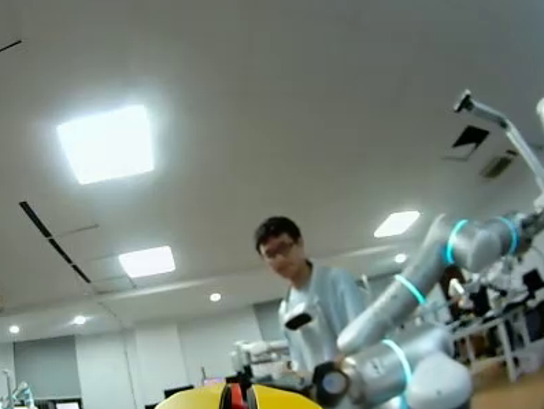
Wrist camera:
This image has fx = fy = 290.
For this photo, is point column 193, row 304 or point column 351, row 201 closer to the camera? Answer in JSON.
=> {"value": "point column 351, row 201"}
For this photo, is point column 52, row 290 or point column 298, row 22 closer to the camera? Answer in JSON.
=> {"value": "point column 298, row 22"}
For this photo, is point column 300, row 390 or point column 414, row 95 closer to the camera? Answer in JSON.
=> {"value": "point column 300, row 390"}
Depth estimate for point column 256, row 291, please. [meters] A rough figure will do. Answer in JSON.
=> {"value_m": 4.7}
What is the direct line distance between point column 414, row 95 and point column 300, row 390, in meters? A rough figure will do. Answer in JSON.
=> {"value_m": 2.6}
